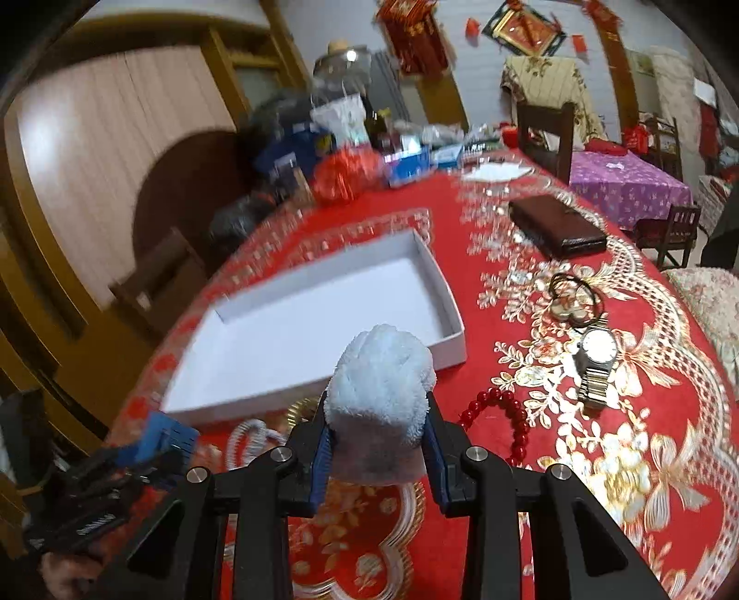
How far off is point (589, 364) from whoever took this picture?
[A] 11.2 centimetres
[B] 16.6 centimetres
[B] 16.6 centimetres

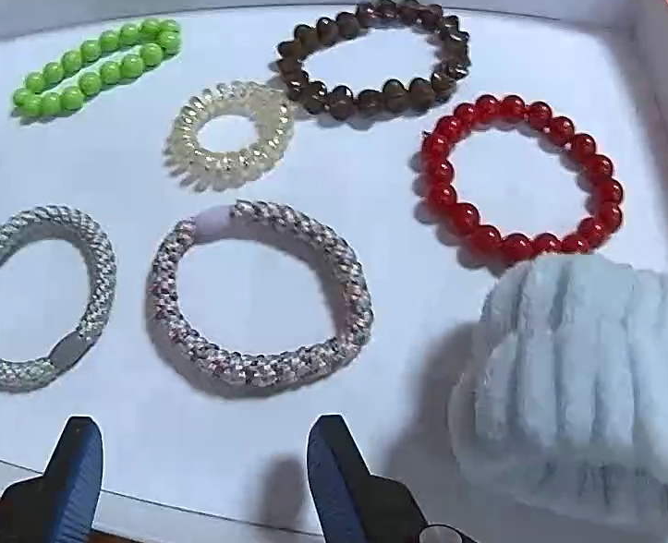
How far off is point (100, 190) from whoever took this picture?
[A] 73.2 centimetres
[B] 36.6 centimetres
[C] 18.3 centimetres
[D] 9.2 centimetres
[C] 18.3 centimetres

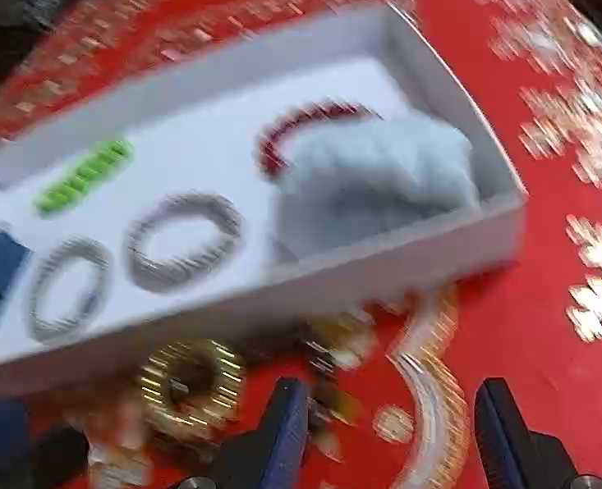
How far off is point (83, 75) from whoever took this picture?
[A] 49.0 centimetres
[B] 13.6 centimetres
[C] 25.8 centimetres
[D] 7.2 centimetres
[A] 49.0 centimetres

